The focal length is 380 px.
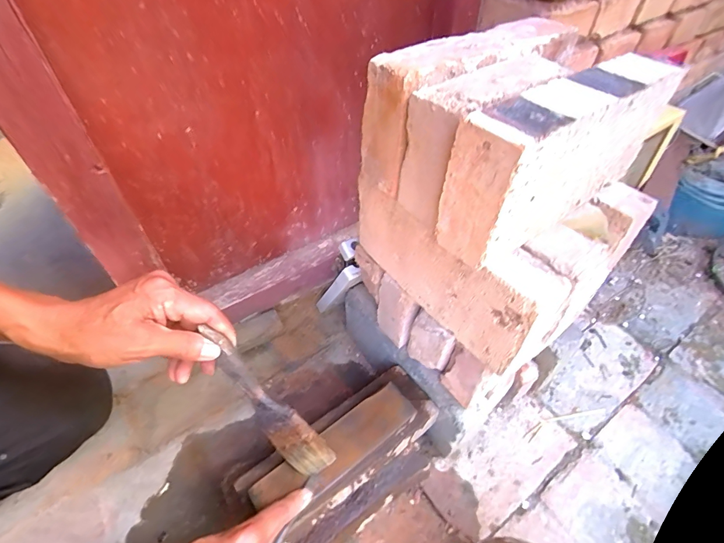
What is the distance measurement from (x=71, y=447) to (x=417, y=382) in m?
0.418

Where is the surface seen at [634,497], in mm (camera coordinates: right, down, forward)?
(363, 301, 509)

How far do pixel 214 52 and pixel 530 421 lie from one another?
0.657 m

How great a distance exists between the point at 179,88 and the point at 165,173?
10.9 cm

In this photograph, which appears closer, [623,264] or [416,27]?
[416,27]

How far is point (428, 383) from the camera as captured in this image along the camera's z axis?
48.3 centimetres

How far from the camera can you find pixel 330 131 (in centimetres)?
61.5

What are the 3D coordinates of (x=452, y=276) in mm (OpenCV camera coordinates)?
(83, 5, 350)

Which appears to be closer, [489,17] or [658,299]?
[489,17]

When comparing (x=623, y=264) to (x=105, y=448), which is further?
(x=623, y=264)

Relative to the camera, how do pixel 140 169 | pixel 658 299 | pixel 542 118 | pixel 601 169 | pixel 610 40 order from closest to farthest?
1. pixel 542 118
2. pixel 601 169
3. pixel 140 169
4. pixel 610 40
5. pixel 658 299

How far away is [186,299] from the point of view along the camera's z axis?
13.35 inches

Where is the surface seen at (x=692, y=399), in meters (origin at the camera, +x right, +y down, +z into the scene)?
(0.515, 0.199, 0.595)

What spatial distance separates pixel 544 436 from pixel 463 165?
47.3 cm

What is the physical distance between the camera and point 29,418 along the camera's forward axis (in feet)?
1.278

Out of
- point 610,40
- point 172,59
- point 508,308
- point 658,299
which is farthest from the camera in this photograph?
point 658,299

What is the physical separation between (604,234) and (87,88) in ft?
1.745

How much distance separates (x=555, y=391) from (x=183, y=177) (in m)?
0.637

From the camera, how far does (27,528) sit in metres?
0.481

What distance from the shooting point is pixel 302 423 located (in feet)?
1.267

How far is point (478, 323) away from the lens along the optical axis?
0.349m

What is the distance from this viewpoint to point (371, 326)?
0.553 meters

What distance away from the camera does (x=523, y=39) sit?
0.358 metres
